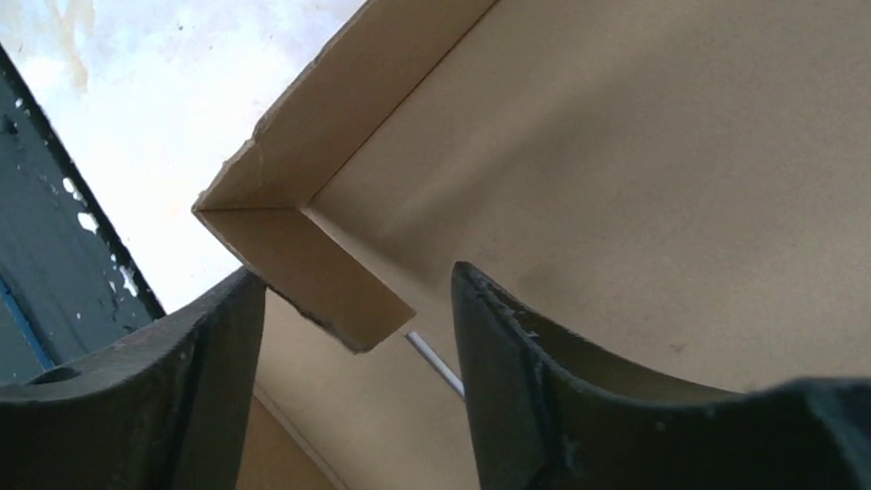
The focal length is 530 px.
Prompt: lateral offset of the box seen at (585,118) from the gripper fingers?
Response: Right by 71 millimetres.

